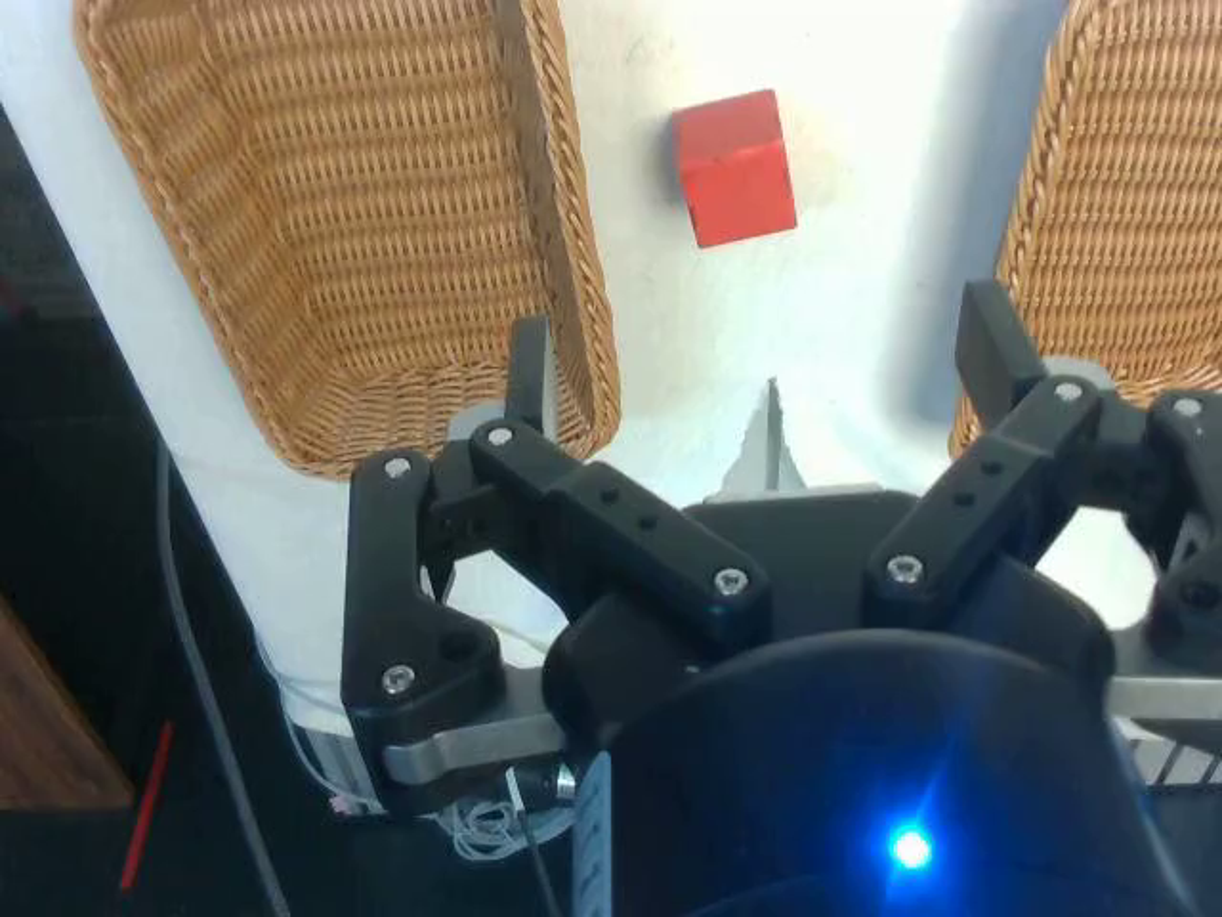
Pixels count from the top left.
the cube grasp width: 2.0 in
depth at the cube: 20.5 in
